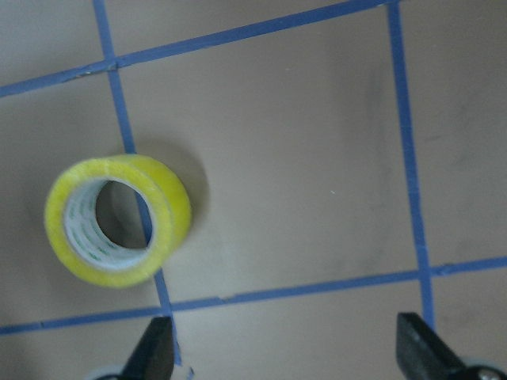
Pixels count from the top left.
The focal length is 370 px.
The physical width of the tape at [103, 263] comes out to 11.9 centimetres.
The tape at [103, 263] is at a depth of 31.6 centimetres.
